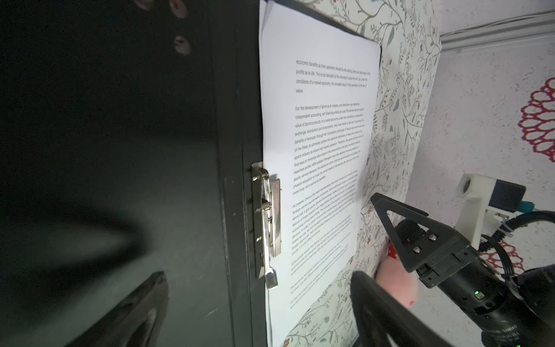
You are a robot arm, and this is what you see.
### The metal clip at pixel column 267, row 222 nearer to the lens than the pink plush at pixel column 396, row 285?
Yes.

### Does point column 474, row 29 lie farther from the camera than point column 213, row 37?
Yes.

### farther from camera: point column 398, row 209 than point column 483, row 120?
No.

